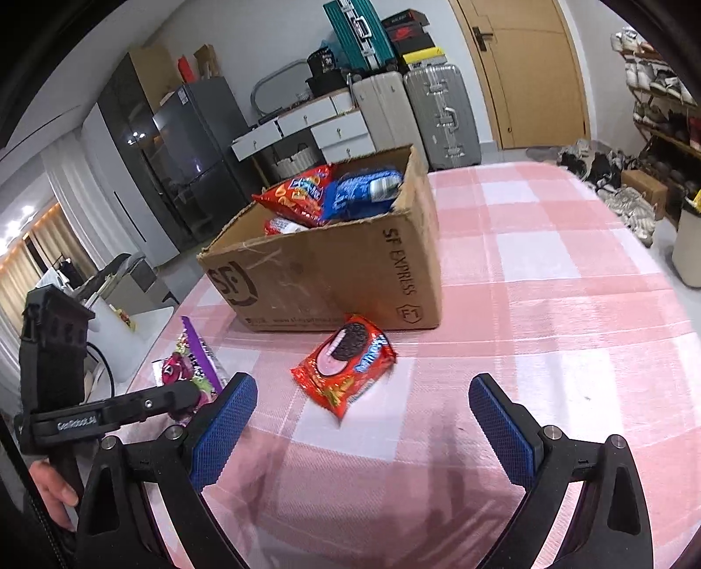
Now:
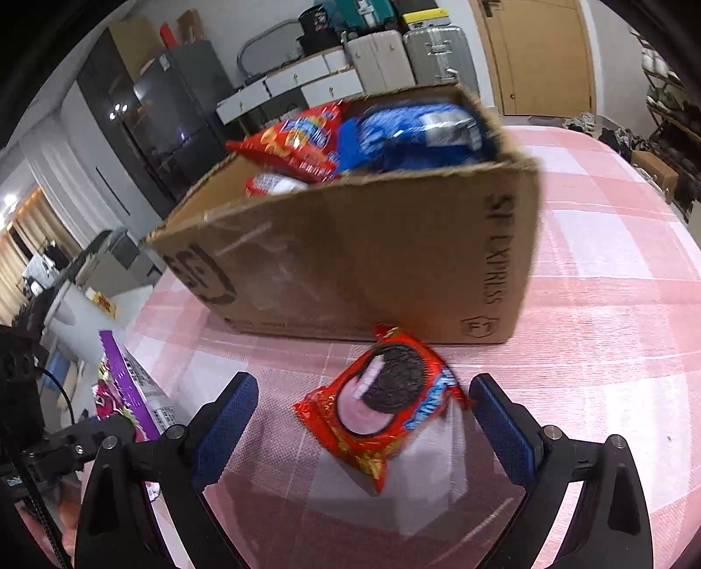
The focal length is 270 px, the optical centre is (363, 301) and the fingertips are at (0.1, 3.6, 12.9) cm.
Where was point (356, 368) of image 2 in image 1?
[329, 338]
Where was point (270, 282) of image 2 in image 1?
[279, 287]
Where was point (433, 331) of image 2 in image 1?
[380, 317]
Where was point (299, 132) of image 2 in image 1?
[301, 189]
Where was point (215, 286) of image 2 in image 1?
[243, 292]
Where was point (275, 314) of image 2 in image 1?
[283, 311]
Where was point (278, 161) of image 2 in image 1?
[287, 209]
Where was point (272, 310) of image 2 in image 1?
[281, 308]
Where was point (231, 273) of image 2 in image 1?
[255, 281]
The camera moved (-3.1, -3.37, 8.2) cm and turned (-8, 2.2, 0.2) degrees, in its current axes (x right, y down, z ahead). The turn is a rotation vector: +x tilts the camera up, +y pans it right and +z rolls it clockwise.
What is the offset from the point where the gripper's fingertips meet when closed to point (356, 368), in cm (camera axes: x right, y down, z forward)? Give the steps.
Same point in image 1: (329, 338)
Lens distortion: small
Without the rotation = (329, 338) rotated by (8, -2.2, -0.2) degrees = (319, 300)
Disparity in y = 300 - 368 = -68 px
Pixels from centre = 300 - 301 = -1 px
Depth = (focal length · move down - pixels from centre · move ahead) / disparity = (270 · (-3.37) - (-1) · 8.2) / (-68) = (-909.9 - (-8.2)) / (-68) = -901.7 / (-68) = 13.3 cm
Right of the camera = (x - centre x) · depth / focal length = (356 - 363) · 13.3 / 270 = -0.3 cm
Down from the camera = (y - centre y) · depth / focal length = (368 - 301) · 13.3 / 270 = 3.3 cm
From the fingertips = (right, down, depth) - fingertips = (-0.3, 3.3, 13.3) - (0.1, 3.6, 12.9) = (-0.4, -0.3, 0.4) cm
Between the fingers? yes
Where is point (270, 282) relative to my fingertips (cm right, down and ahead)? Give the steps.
Same point in image 1: (279, 287)
Lens distortion: small
Without the rotation = (279, 287) rotated by (8, -2.2, -0.2) degrees = (266, 249)
Disparity in y = 249 - 282 = -33 px
Pixels from centre = 249 - 301 = -52 px
Depth = (focal length · move down - pixels from centre · move ahead) / disparity = (270 · (-3.37) - (-52) · 8.2) / (-33) = (-909.9 - (-426.4)) / (-33) = -483.5 / (-33) = 14.7 cm
Right of the camera ≈ -5.3 cm
Down from the camera ≈ -1.1 cm
From the fingertips = (right, down, depth) - fingertips = (-5.3, -1.1, 14.7) - (0.1, 3.6, 12.9) = (-5.4, -4.7, 1.8) cm
Between the fingers? no
